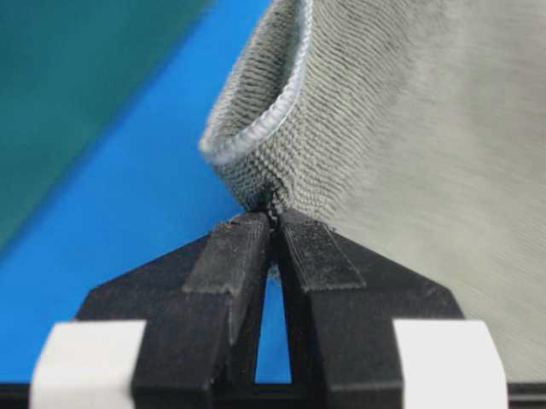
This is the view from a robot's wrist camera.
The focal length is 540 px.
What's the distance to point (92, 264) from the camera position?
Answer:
Its depth is about 26.8 centimeters.
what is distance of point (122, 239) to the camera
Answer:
27.2 centimeters, roughly.
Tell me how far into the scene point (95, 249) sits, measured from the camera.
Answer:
27.1 centimeters.
